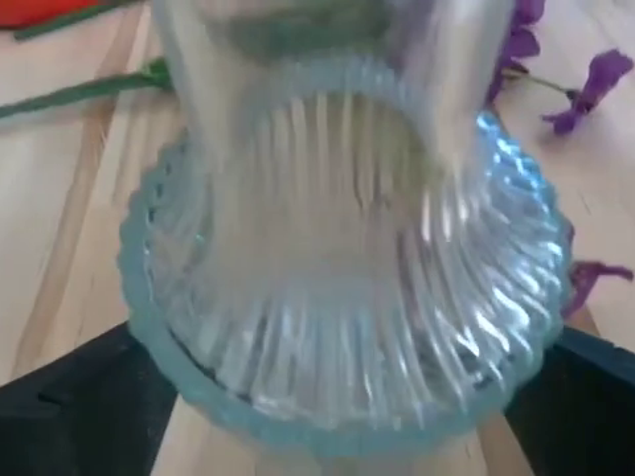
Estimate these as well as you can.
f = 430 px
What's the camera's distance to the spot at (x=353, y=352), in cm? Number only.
6.9
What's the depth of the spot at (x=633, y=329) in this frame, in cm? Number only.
13.4
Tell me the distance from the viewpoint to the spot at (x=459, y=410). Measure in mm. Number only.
67
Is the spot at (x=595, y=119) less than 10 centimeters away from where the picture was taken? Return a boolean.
false
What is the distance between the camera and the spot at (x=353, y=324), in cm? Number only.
7.0
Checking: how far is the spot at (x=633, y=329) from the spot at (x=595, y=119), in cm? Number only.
9.4
